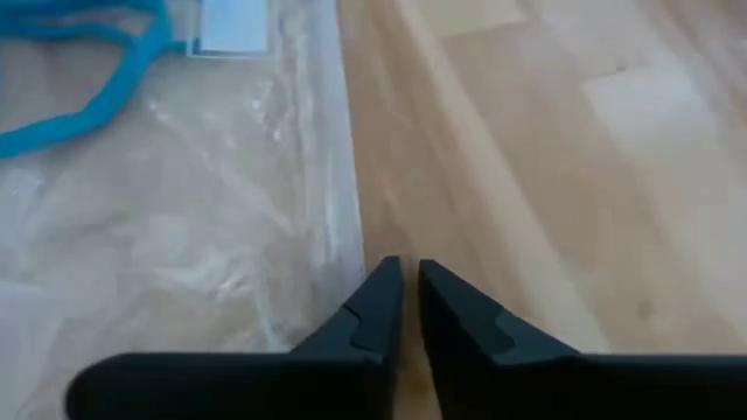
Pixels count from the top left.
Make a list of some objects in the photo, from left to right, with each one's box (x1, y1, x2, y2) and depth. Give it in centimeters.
1. clear plastic bag: [0, 0, 363, 419]; 10.5 cm
2. blue cord: [0, 0, 187, 159]; 11.8 cm

